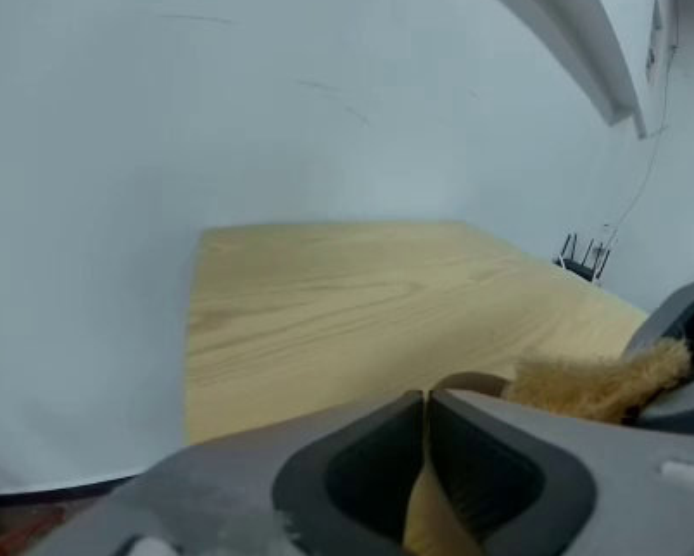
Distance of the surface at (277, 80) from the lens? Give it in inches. approximately 13.0 in
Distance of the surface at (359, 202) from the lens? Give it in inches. approximately 19.6 in
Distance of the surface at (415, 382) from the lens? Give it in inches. approximately 7.5 in
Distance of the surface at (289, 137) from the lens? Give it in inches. approximately 15.2 in
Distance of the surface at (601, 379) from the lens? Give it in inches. approximately 2.7 in
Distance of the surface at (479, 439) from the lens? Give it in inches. approximately 2.7 in
